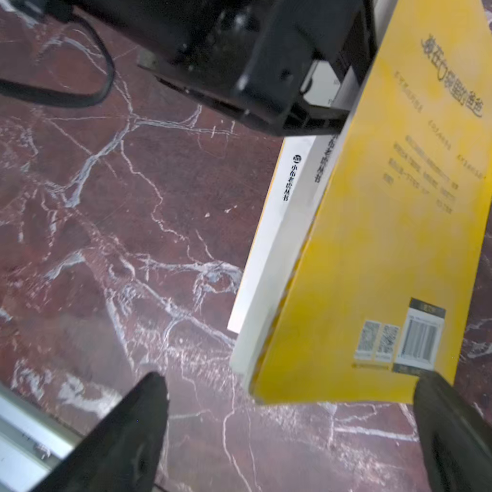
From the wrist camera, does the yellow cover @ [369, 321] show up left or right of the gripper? Right, judging by the image.
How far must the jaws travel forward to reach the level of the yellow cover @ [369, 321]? Roughly 4.9 centimeters ahead of the tips.
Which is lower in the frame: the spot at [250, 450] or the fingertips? In the frame, the spot at [250, 450] appears lower than the fingertips.
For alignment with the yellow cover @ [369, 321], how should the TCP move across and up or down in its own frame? It's 3.6 centimeters right and 2.5 centimeters down in the gripper's frame.
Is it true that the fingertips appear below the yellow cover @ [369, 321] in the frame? Yes.
